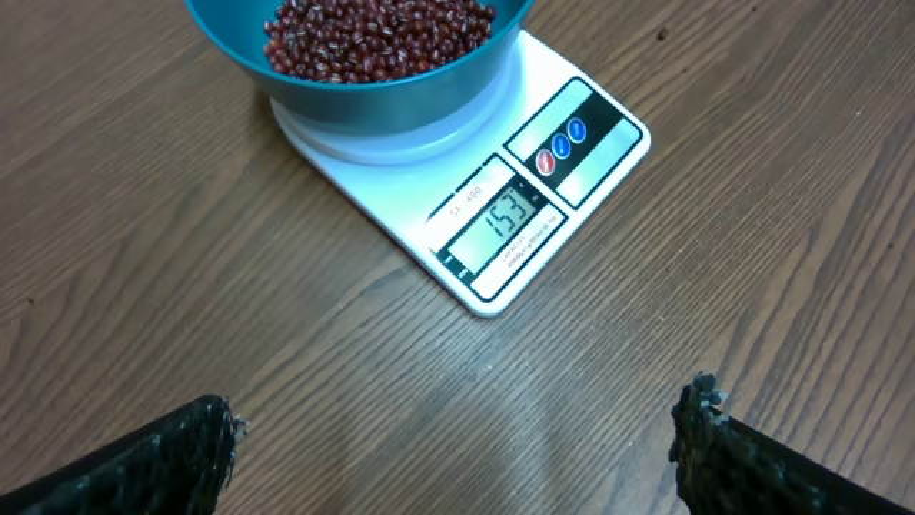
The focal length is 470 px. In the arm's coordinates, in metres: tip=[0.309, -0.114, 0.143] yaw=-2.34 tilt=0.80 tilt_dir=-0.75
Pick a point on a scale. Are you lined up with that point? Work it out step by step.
Scale: at (481, 186)
Where the gripper would land if lowered vertically: (463, 423)
Error right in the image ≈ 0.010 m
Error up in the image ≈ 0.124 m
Image right, in the arm's axes = (cos(yaw), sin(yaw)) = (cos(-2.34), sin(-2.34)) = (-0.696, -0.718)
Image up, in the arm's axes = (-sin(yaw), cos(yaw)) = (0.718, -0.696)
Move = error right × image right + error up × image up = 0.010 × (-0.696, -0.718) + 0.124 × (0.718, -0.696) = (0.082, -0.093) m
Goal = tip + move = (0.309, -0.114) + (0.082, -0.093) = (0.391, -0.207) m
Distance to move = √(0.082² + (-0.093)²) = 0.124 m
Lined up (within 0.02 m)? 0.124 ≥ 0.02, so no
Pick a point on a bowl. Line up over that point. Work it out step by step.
Bowl: at (376, 108)
Where the gripper would land if lowered vertically: (463, 423)
Error right in the image ≈ -0.036 m
Error up in the image ≈ 0.128 m
Image right, in the arm's axes = (cos(yaw), sin(yaw)) = (cos(-2.34), sin(-2.34)) = (-0.696, -0.718)
Image up, in the arm's axes = (-sin(yaw), cos(yaw)) = (0.718, -0.696)
Move = error right × image right + error up × image up = -0.036 × (-0.696, -0.718) + 0.128 × (0.718, -0.696) = (0.117, -0.063) m
Goal = tip + move = (0.309, -0.114) + (0.117, -0.063) = (0.426, -0.177) m
Distance to move = √(0.117² + (-0.063)²) = 0.133 m
Lined up to begin with (within 0.02 m)? 0.133 ≥ 0.02, so no
